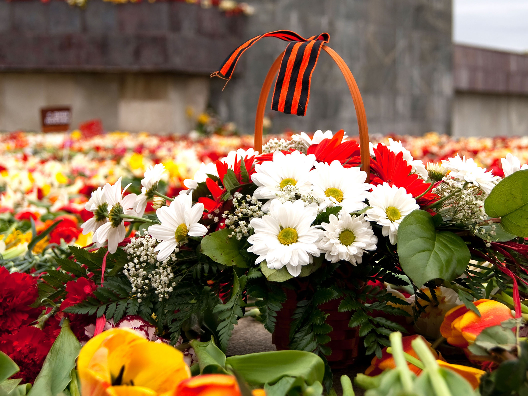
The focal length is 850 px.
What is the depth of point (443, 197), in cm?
73.7
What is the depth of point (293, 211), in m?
0.703
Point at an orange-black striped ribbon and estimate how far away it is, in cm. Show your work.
Position in the image: (289, 69)
Edges: (212, 73), (312, 71)
Apparent size = sqrt((312 - 212)**2 + (73 - 71)**2) = 100 px
Actual size ~ 8.9 cm
Depth = focal length * actual size / apparent size = 850 * 8.9 / 100 = 75.7 cm
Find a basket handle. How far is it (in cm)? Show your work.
Position in the image: (353, 93)
Edges: (260, 89), (367, 122)
Apparent size = sqrt((367 - 260)**2 + (122 - 89)**2) = 112 px
Actual size ~ 9.9 cm
Depth = focal length * actual size / apparent size = 850 * 9.9 / 112 = 75.1 cm
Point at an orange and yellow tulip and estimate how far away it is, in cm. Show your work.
Position in the image: (408, 349)
Edges: (375, 357), (485, 372)
Apparent size = sqrt((485 - 375)**2 + (372 - 357)**2) = 111 px
Actual size ~ 9.1 cm
Depth = focal length * actual size / apparent size = 850 * 9.1 / 111 = 69.7 cm
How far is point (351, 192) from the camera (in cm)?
72.2
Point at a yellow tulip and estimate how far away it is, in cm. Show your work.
Position in the image: (126, 372)
Edges: (80, 383), (183, 361)
Apparent size = sqrt((183 - 80)**2 + (383 - 361)**2) = 105 px
Actual size ~ 7.7 cm
Depth = focal length * actual size / apparent size = 850 * 7.7 / 105 = 62.3 cm
